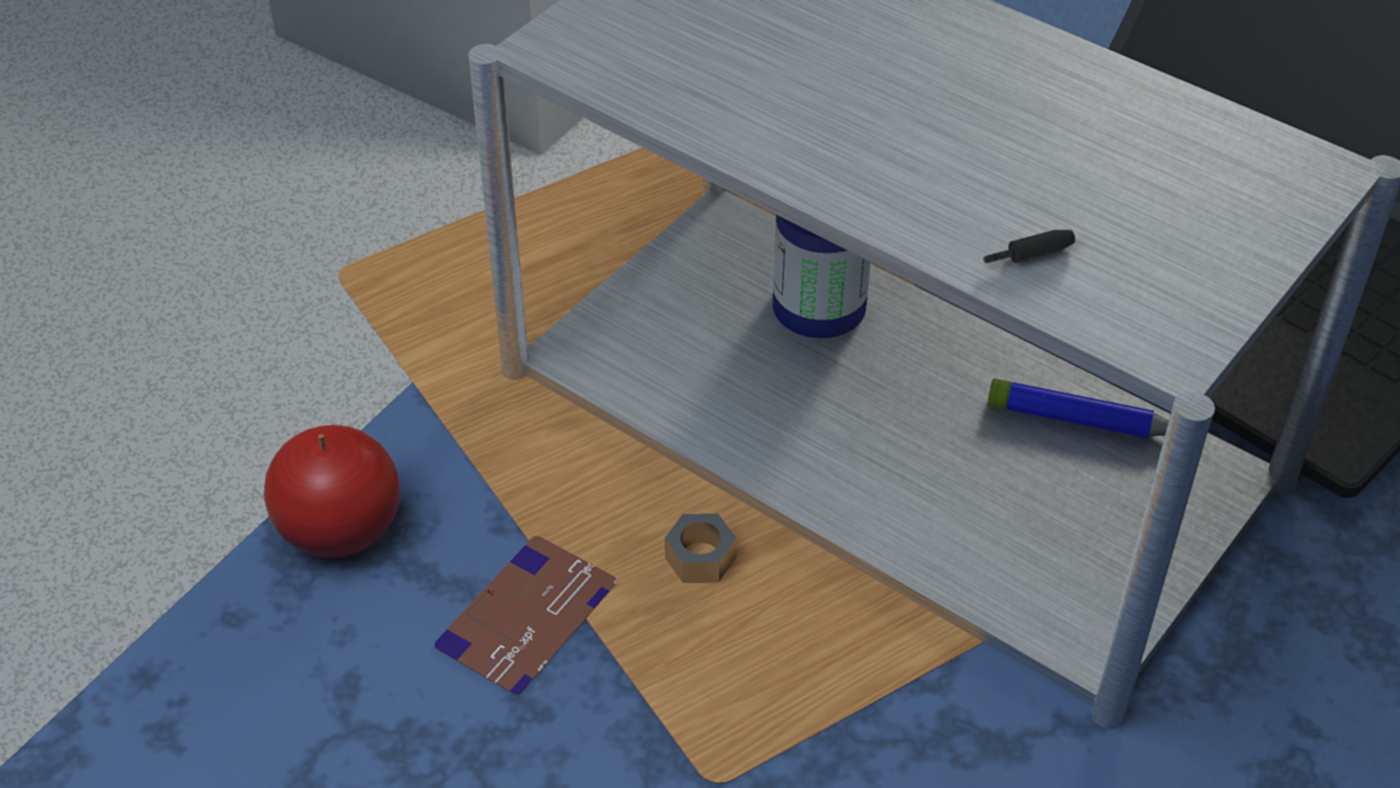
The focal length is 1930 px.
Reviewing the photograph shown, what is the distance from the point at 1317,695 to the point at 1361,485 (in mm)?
136

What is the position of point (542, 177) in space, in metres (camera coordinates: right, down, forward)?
(-0.191, -0.262, 2.344)

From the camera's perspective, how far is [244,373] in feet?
6.944

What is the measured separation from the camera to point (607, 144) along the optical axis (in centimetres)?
238.7

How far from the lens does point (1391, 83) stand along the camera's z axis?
45.84 inches

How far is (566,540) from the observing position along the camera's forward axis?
1.011 m

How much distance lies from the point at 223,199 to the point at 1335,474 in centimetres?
159.8

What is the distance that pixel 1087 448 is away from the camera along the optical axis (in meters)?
1.043

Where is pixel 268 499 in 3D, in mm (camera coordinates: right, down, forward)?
(-217, 53, 974)

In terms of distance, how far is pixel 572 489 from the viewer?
1035 mm

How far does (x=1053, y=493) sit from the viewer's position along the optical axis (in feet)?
3.351

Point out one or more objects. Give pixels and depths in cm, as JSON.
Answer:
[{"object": "card", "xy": [525, 614], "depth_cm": 97.7}, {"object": "plug", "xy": [1035, 246], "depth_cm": 82.9}]

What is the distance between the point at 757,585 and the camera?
3.250 feet

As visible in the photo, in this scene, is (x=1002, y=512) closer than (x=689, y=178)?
Yes

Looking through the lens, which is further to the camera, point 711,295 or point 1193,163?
point 711,295

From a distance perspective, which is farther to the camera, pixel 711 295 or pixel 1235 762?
pixel 711 295

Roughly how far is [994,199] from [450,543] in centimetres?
34.3

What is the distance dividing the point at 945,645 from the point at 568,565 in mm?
197
